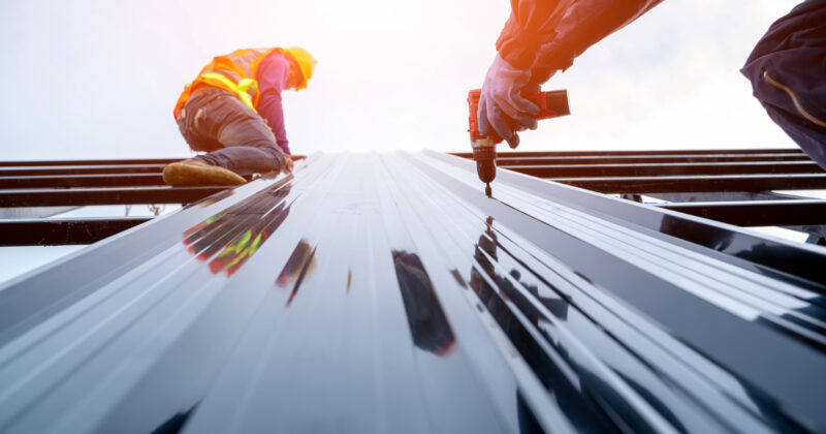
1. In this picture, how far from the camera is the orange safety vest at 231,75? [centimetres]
Approximately 188.6 centimetres
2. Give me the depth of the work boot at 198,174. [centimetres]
Approximately 130.1 centimetres
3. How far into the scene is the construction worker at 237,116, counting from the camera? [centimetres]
Approximately 170.6 centimetres
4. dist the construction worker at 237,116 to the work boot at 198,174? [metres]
Approximately 0.491 metres
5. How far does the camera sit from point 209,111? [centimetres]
Approximately 173.9 centimetres
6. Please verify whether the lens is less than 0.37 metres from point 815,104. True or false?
False
